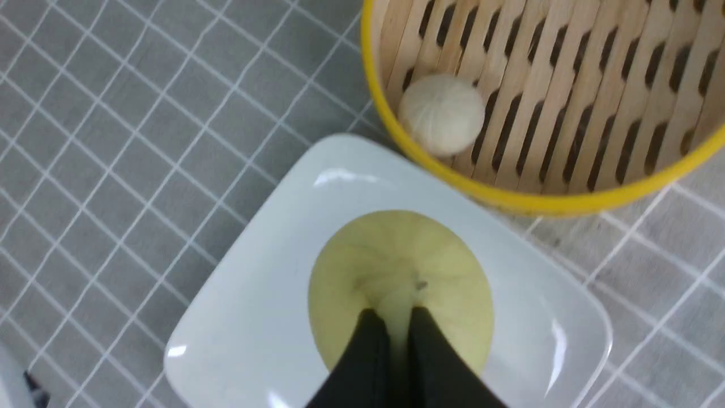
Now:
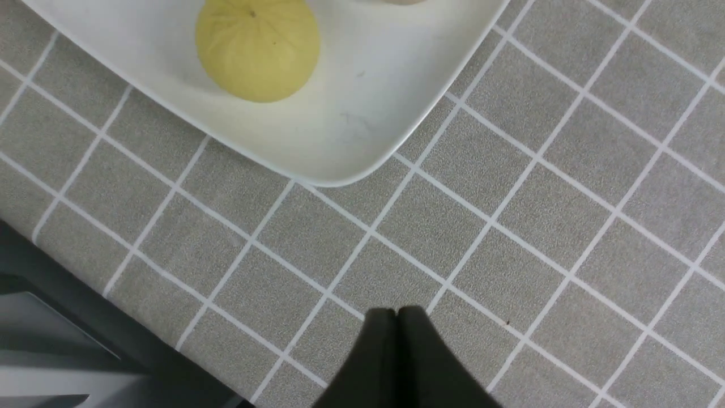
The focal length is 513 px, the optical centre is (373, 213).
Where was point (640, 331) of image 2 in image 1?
out of view
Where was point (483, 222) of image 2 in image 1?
out of view
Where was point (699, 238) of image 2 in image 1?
out of view
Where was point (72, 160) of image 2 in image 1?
out of view
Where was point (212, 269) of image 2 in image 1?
out of view
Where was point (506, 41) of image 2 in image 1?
out of view
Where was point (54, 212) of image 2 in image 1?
out of view
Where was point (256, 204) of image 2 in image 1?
out of view
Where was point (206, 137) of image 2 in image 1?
out of view
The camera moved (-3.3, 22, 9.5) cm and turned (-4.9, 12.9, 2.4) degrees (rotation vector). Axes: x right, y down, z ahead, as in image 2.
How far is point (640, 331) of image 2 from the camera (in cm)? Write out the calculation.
Match in image 1: out of view, so can't triangulate
Estimated depth ~ 26.1 cm
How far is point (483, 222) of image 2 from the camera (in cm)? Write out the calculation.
Match in image 1: out of view, so can't triangulate
Estimated depth ~ 26.3 cm
